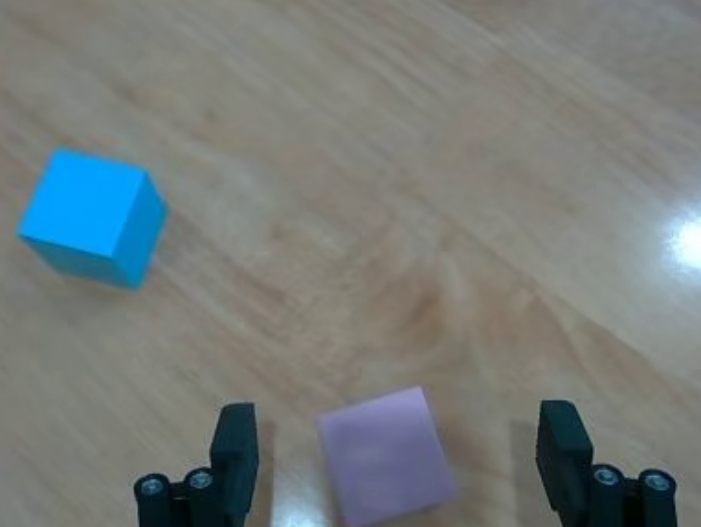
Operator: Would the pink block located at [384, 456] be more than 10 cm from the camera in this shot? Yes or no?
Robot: yes
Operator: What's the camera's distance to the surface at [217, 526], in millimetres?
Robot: 135 mm
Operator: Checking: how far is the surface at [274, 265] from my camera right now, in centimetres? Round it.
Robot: 24 cm
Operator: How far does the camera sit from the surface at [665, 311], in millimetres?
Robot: 236 mm
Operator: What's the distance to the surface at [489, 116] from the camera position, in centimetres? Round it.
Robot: 26 cm
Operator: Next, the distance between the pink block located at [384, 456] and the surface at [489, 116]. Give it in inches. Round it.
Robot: 5 in
